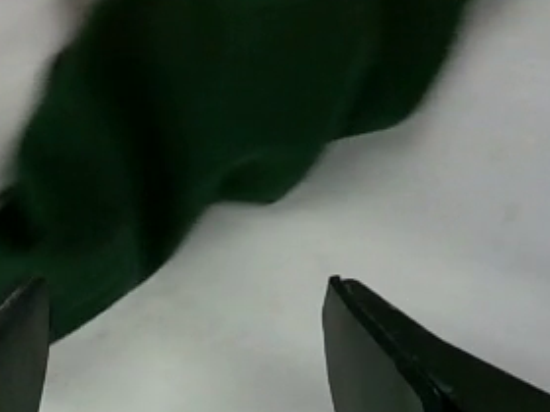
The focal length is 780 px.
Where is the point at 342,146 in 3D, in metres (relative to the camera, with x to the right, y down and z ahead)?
(0.019, -0.017, 0.225)

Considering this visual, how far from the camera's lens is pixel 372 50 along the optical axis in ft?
0.65

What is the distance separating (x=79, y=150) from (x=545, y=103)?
124mm

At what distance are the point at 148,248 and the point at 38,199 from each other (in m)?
0.03

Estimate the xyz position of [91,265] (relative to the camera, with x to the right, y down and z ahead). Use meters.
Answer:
(-0.046, 0.015, 0.190)

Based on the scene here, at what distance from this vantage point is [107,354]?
246 mm

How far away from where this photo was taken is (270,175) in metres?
0.21

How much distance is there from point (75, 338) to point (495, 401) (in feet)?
0.60

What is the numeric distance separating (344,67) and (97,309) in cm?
9.2

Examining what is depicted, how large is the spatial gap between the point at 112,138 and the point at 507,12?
0.364 ft

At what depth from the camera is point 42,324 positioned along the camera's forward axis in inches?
5.53

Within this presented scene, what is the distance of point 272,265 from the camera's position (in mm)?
234

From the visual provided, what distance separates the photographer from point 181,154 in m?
0.19

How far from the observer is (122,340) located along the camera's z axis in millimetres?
245

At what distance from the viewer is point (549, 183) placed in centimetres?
21.9

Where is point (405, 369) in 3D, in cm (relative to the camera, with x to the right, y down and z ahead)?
(1.6, 2.0, 9.9)

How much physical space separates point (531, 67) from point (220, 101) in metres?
0.09

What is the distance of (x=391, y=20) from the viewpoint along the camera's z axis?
202mm
